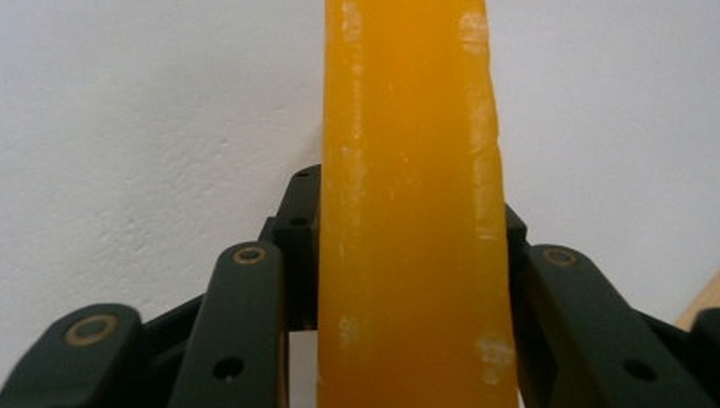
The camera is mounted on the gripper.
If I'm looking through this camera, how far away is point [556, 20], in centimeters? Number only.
16.0
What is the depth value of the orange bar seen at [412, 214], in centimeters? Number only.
7.1
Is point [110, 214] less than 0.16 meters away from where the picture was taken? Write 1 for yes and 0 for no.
1
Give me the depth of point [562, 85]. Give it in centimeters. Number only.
15.6
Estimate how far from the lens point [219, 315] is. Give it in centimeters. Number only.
6.1
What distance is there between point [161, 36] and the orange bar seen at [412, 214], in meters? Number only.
0.123
